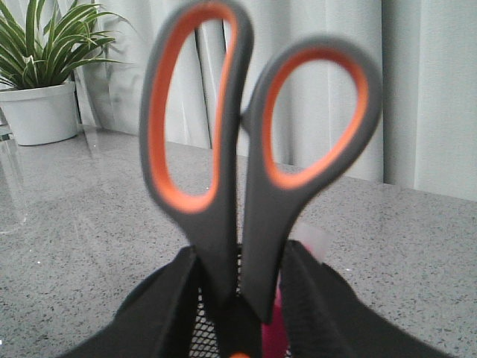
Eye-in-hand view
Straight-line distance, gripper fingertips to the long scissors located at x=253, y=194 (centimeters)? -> about 3.1 centimeters
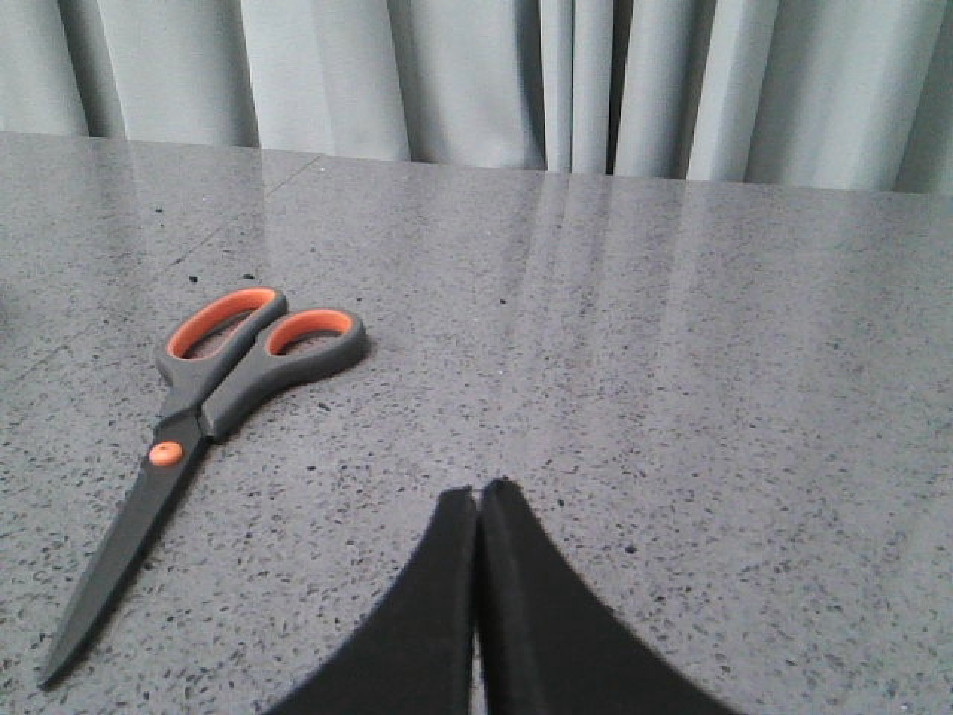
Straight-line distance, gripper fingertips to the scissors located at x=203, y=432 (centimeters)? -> about 16.9 centimeters
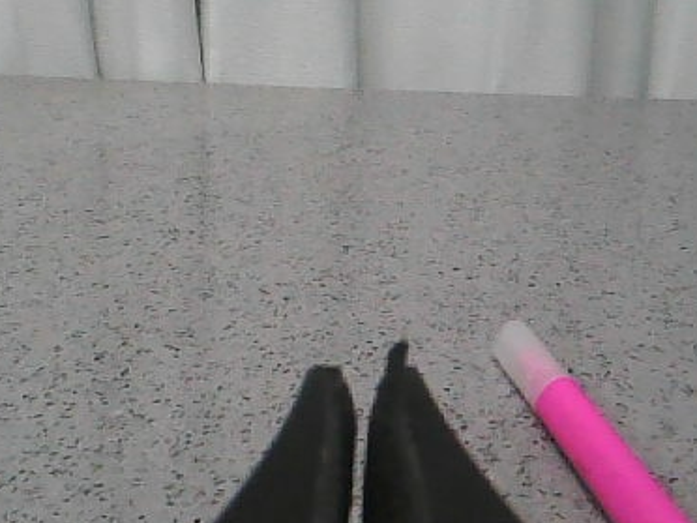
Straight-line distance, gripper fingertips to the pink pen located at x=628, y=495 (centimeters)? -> about 15.0 centimeters
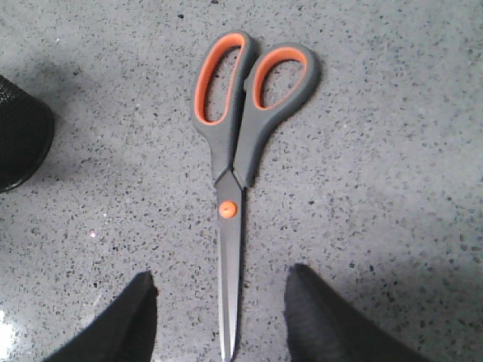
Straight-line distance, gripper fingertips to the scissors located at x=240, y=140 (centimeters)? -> about 13.5 centimeters
